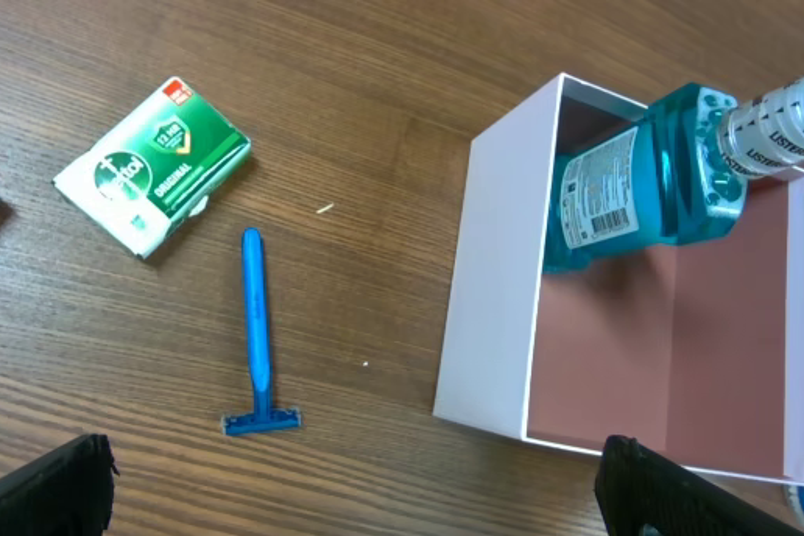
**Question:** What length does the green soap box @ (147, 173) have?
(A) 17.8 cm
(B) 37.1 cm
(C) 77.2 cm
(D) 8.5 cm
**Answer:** D

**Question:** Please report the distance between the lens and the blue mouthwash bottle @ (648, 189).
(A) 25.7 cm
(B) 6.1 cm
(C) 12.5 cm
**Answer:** A

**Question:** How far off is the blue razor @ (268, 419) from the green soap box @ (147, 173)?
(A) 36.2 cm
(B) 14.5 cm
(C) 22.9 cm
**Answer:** B

